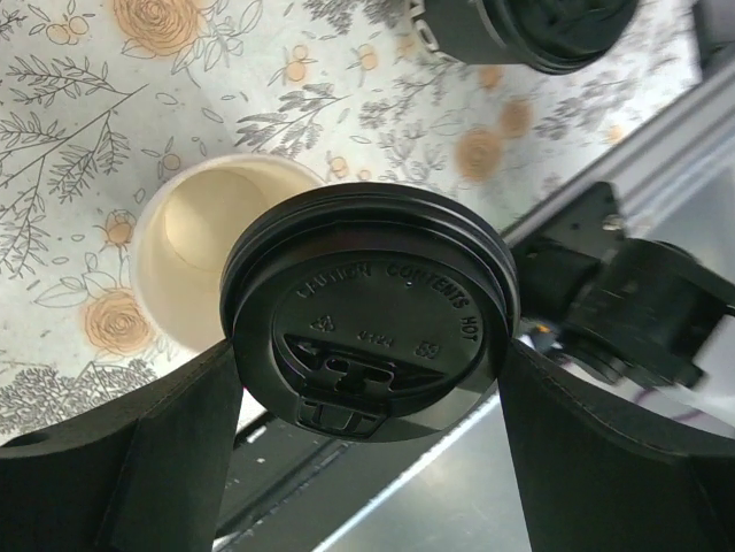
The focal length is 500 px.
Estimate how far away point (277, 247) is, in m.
0.126
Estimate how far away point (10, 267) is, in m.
0.258
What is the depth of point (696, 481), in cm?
5.6
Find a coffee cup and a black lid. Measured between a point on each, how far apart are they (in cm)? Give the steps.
Coffee cup: pixel (209, 201), depth ~ 29.1 cm
Black lid: pixel (371, 301), depth ~ 13.0 cm
Gap in the image plane ~ 11.2 cm
Depth gap = 29.1 - 13.0 = 16.1 cm
Straight-line distance = sqrt(gap in the image plane**2 + depth gap**2) = sqrt(11.2**2 + 16.1**2) = 19.6 cm
